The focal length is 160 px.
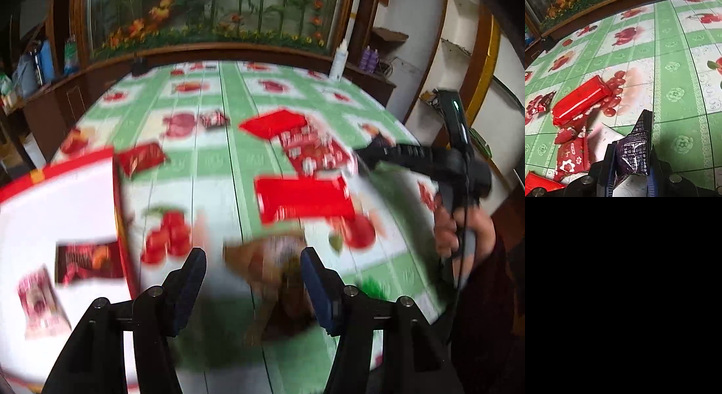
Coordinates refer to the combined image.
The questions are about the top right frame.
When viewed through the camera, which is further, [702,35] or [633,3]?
[633,3]

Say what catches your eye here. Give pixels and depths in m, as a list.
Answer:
- dark purple snack packet (637, 149): 0.098 m

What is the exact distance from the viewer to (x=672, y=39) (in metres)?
0.284

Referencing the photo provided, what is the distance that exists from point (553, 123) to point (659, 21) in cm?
33.2

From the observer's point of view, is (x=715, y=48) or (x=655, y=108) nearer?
(x=655, y=108)

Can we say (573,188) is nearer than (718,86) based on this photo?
Yes

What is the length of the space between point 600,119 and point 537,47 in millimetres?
1517

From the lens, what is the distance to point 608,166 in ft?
0.287

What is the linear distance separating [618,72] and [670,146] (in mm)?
164

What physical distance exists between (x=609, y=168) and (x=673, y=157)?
0.078 metres

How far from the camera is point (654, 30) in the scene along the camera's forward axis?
0.342 meters

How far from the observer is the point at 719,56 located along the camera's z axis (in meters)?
0.205

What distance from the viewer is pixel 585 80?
0.997 feet

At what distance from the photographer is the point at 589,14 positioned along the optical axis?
45.50 inches

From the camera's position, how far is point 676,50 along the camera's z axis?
0.256 metres

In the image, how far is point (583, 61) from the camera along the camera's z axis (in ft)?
1.228

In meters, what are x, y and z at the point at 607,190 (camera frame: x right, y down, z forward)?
(-0.008, 0.045, 0.071)

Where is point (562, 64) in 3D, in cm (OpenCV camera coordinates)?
(-17.2, -9.9, 43.0)
